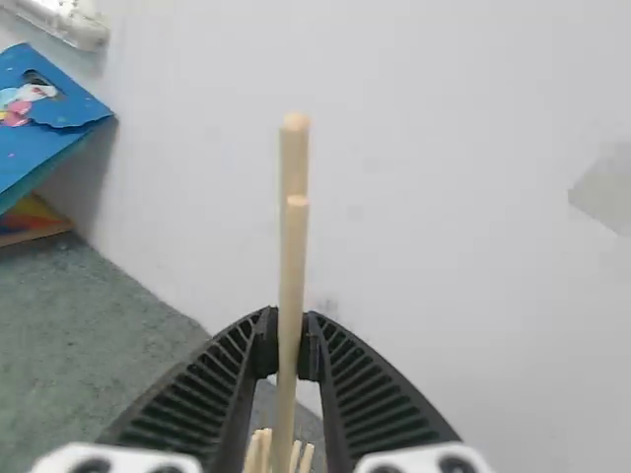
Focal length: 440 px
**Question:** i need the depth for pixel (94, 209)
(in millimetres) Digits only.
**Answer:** 607

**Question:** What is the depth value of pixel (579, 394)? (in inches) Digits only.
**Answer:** 16.1

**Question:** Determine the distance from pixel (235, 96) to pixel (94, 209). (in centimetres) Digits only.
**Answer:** 28.0

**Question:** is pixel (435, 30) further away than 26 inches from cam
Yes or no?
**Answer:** No

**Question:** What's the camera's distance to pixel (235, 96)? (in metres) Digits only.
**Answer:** 0.473

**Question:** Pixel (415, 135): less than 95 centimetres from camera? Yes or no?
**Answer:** Yes

